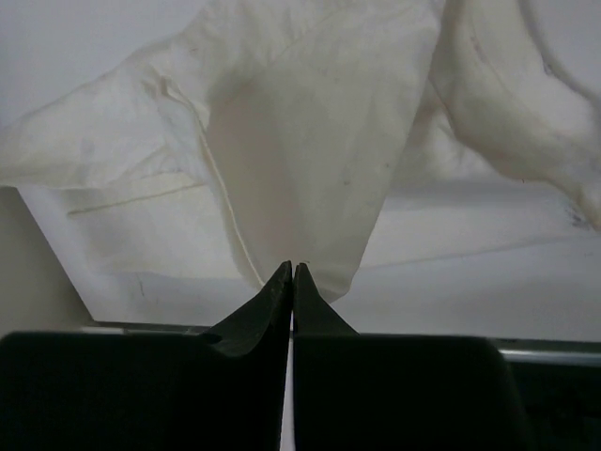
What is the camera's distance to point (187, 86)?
32.0cm

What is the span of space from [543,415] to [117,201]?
0.509 m

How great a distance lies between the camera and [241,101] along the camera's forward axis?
302 mm

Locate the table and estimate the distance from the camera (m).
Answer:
(470, 282), 0.265 m

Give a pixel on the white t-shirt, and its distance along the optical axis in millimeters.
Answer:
(310, 150), 280 millimeters

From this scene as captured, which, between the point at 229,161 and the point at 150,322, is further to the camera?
the point at 150,322

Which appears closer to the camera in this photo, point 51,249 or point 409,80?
point 409,80

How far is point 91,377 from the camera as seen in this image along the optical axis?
1.24 inches

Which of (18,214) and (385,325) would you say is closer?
(385,325)

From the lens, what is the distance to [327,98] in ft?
0.861

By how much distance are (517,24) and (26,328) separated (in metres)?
0.890

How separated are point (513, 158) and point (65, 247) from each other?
72.0cm

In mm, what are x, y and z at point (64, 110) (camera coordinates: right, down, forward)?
(-308, -142, 459)

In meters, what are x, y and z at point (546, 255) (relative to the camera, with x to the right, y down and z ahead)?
(0.149, 0.020, 0.230)

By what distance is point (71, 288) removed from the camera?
77.1 cm

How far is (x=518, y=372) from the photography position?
26.4cm

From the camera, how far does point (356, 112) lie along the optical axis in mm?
254

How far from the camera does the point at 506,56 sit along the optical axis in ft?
0.653

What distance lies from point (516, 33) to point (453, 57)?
3.3 centimetres
